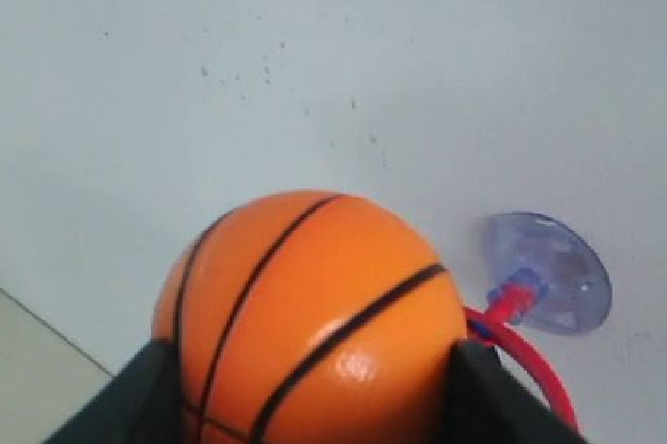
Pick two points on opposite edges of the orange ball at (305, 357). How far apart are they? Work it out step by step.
Actual size ~ 4.7 cm
Edge pixels: (154, 320), (443, 391)
Size in the image = sqrt((443 - 154)**2 + (391 - 320)**2) = 298 px
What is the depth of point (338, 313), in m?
0.103
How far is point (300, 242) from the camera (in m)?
0.109
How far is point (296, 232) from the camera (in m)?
0.111
